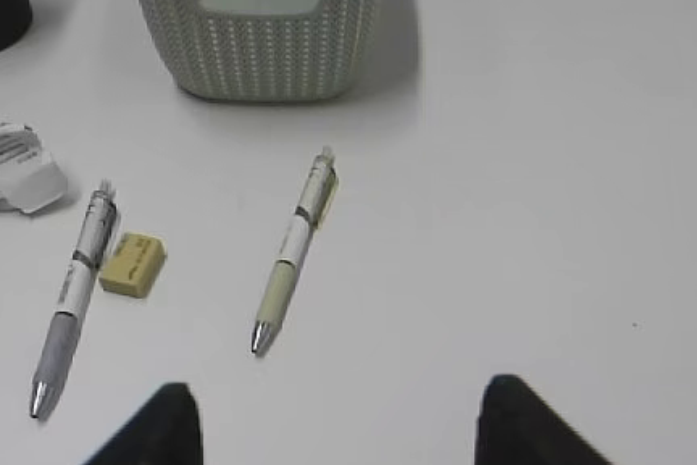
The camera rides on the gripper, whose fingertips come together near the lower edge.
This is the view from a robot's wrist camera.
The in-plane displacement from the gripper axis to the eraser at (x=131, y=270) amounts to 4.1 inches to the left and 3.5 inches down.
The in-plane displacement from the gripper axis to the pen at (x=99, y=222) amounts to 4.9 inches to the left and 3.0 inches down.
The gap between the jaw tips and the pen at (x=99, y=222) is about 13.2 inches.
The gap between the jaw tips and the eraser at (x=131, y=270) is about 11.9 inches.
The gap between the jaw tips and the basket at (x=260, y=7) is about 15.3 inches.
